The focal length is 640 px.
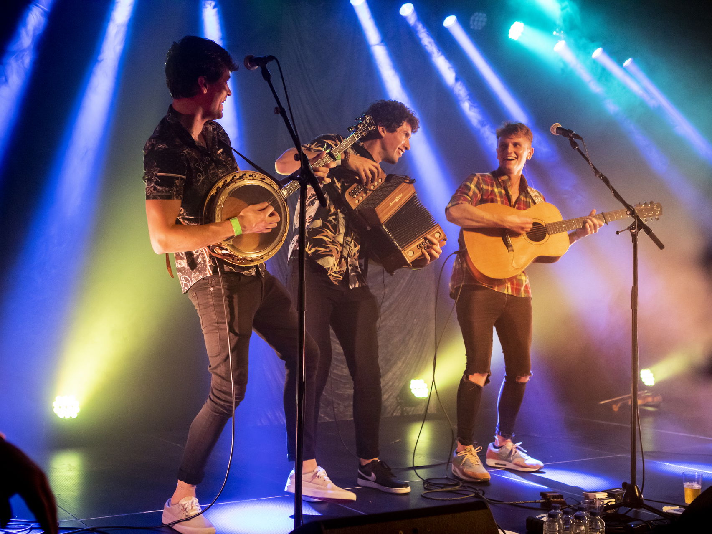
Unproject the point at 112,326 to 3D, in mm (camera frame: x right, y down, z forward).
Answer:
(-2096, 511, 5571)

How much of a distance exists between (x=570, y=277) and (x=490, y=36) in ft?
9.71

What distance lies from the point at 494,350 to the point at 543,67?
3427 mm

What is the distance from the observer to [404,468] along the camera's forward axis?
4.33 m

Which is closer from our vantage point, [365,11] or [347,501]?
[347,501]

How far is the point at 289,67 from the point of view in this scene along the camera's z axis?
250 inches

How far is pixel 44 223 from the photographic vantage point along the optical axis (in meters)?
5.25

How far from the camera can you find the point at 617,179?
753 centimetres

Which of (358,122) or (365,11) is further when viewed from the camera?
(365,11)

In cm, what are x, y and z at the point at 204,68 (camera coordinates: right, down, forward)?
(-68, -89, 289)

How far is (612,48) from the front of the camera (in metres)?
7.61

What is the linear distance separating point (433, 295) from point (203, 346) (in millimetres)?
2669

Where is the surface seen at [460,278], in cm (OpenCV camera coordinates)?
(68, 7, 420)

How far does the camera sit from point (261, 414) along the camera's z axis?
19.8ft

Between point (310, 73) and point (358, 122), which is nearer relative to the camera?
point (358, 122)

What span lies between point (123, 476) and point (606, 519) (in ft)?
9.09

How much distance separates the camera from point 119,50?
5.55 metres

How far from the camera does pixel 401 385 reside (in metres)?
6.96

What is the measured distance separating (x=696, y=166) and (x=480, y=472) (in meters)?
5.37

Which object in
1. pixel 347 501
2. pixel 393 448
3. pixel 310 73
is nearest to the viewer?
pixel 347 501

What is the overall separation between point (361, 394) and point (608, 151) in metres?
5.35

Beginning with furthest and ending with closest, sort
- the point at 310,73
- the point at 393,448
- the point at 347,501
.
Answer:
1. the point at 310,73
2. the point at 393,448
3. the point at 347,501

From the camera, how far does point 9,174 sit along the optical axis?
5.09 metres
